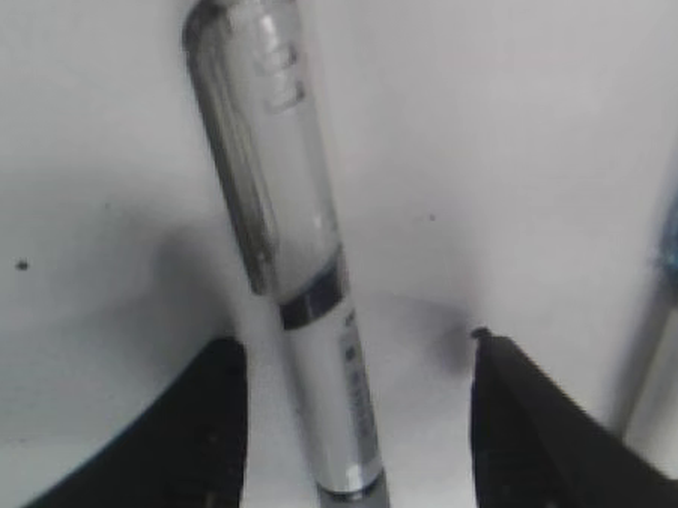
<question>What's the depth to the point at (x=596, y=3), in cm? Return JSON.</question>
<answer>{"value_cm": 10.4}</answer>
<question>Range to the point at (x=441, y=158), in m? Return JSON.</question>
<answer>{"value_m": 0.111}</answer>
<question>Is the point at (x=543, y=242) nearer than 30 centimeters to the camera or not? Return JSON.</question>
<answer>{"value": true}</answer>
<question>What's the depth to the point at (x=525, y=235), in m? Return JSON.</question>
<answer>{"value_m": 0.119}</answer>
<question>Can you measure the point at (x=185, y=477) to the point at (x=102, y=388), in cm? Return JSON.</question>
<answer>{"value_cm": 4.0}</answer>
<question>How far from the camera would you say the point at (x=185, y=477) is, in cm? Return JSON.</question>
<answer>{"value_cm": 8.5}</answer>
